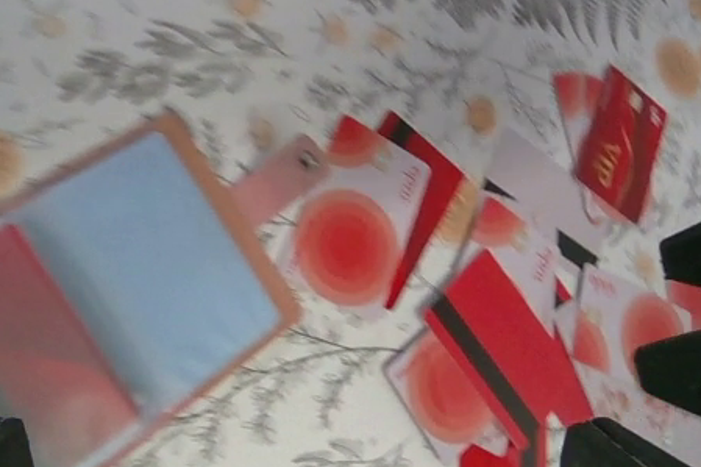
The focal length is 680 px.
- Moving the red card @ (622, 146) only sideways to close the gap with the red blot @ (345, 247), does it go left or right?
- Left
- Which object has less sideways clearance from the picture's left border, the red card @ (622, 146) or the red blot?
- The red blot
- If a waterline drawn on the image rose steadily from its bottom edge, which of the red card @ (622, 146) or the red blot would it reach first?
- The red blot
